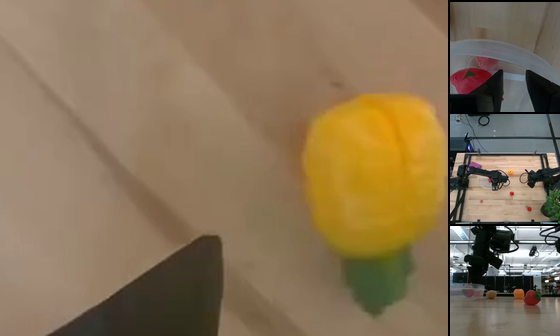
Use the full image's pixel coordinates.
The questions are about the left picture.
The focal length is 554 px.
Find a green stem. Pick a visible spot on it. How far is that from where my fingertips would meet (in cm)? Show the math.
Where the fingertips would meet: at (348, 252), depth: about 10.9 cm
Green stem: at (378, 282), depth: about 19.4 cm
Ahead = object depth - fingertip depth = 19.4 - 10.9 = 8.5 cm
Right of the fingertips: about 1.9 cm
Down from the fingertips: about 2.5 cm
Total distance = sqrt(ahead^2 + right^2 + down^2) = sqrt(8.5^2 + 1.9^2 + 2.5^2) = 9.1 cm
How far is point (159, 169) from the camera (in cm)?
21.5
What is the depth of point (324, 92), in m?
0.22
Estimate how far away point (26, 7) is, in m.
0.20
